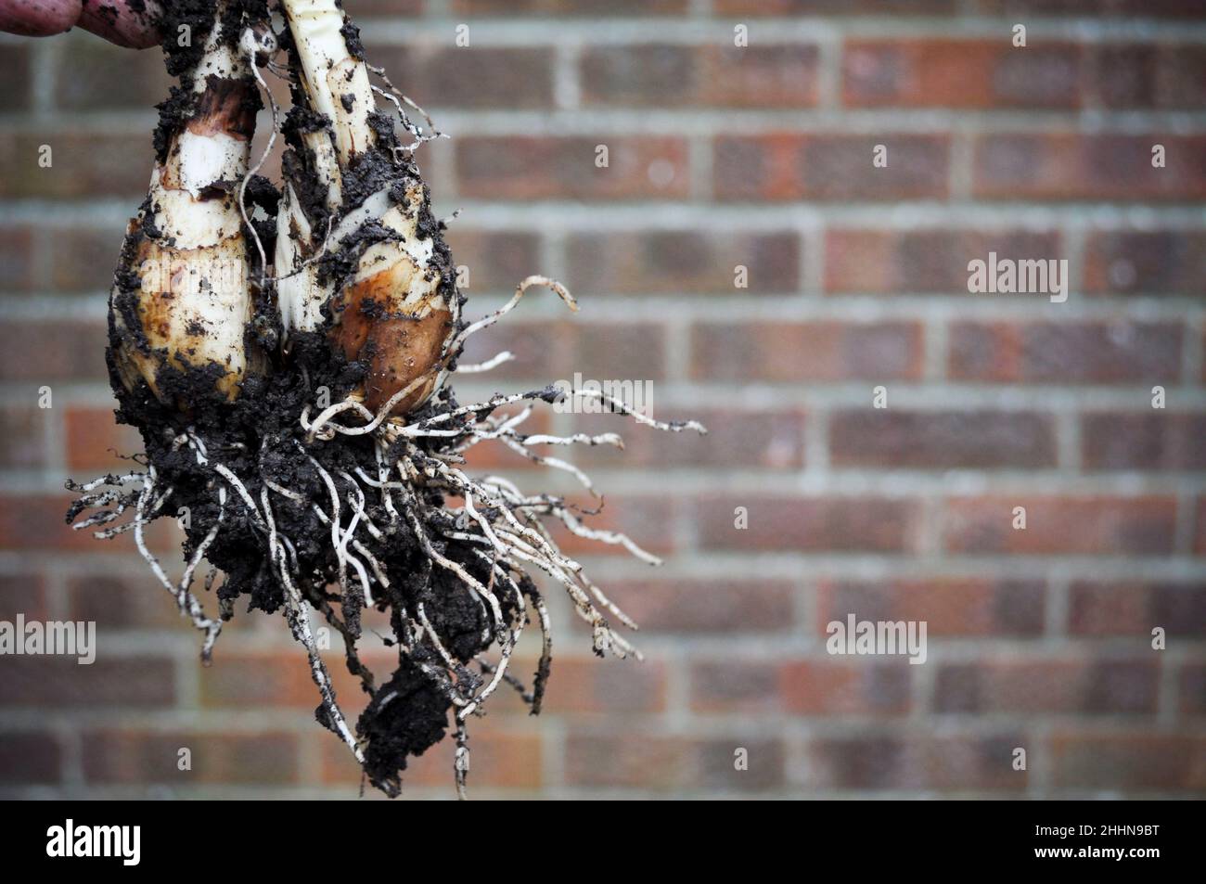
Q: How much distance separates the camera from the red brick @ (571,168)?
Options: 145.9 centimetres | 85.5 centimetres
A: 145.9 centimetres
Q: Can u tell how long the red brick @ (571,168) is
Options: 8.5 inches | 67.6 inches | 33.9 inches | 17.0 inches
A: 8.5 inches
